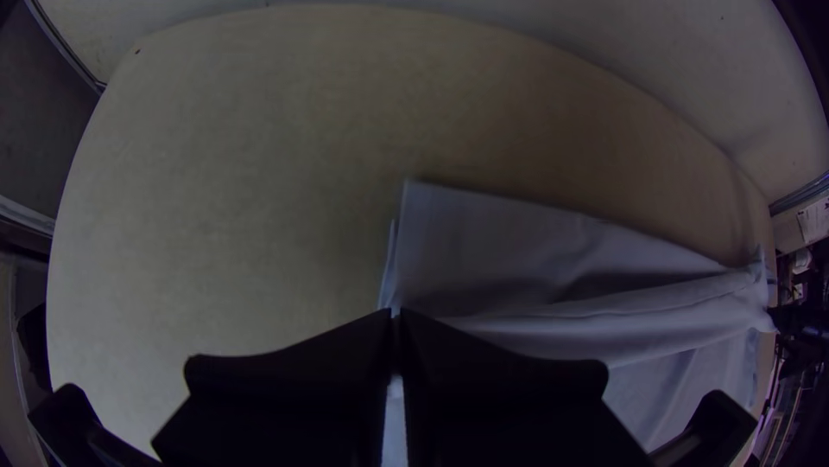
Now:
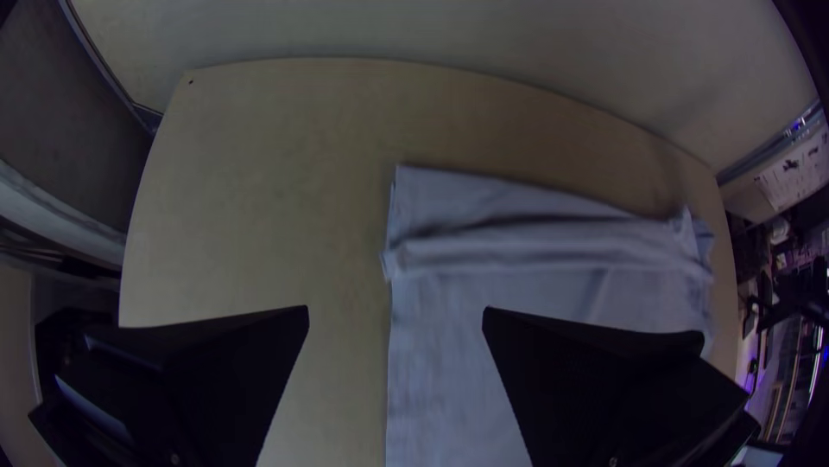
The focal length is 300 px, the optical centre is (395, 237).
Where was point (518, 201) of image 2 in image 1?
[612, 258]
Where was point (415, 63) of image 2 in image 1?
[452, 15]
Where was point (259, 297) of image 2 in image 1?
[174, 391]
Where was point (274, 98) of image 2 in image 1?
[224, 62]
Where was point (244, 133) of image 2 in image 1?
[173, 118]
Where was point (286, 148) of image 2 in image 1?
[222, 141]
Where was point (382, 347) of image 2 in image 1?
out of view
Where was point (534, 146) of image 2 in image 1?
[624, 160]
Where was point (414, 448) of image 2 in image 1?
out of view
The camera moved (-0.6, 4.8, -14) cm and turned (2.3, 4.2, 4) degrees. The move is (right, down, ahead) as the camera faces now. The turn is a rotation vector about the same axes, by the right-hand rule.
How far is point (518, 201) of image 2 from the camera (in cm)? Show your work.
In image 1: (612, 258)
Lens distortion: too large to triangulate
Depth ≈ 30.0 cm
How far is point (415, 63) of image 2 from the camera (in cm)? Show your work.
In image 1: (452, 15)
Lens distortion: too large to triangulate
Depth ≈ 34.9 cm
